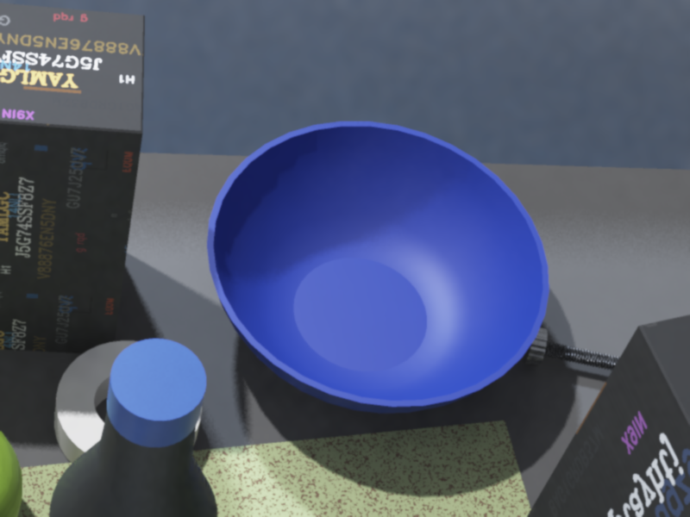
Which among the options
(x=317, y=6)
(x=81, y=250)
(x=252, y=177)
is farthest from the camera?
(x=317, y=6)

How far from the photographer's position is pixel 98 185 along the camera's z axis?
70.1 cm

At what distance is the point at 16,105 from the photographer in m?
0.67

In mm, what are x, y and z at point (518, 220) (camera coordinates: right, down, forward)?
(85, -19, 836)

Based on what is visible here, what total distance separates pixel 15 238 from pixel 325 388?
0.15 m

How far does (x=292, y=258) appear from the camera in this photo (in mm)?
852

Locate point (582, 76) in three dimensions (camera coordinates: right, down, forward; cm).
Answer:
(16.0, -12.3, 115.2)

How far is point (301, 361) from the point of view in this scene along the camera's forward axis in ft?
2.69

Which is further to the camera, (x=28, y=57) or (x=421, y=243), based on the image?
(x=421, y=243)

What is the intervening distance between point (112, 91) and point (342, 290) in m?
0.21

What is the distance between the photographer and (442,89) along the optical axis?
1148 millimetres

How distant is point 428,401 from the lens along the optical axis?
76.1cm

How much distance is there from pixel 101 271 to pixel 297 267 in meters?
0.13

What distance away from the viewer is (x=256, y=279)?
832mm

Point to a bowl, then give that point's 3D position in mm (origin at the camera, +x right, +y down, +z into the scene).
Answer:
(377, 266), at (16, 4, 861)

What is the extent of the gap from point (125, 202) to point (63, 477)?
5.76 inches

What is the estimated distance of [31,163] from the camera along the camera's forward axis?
686mm

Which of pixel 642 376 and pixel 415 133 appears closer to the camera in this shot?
pixel 642 376
